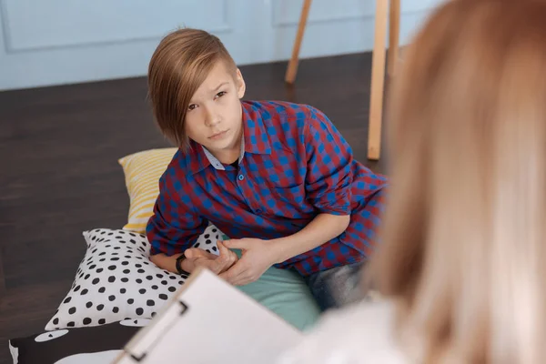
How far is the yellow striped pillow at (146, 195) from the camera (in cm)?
196.2
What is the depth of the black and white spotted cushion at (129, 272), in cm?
144.3
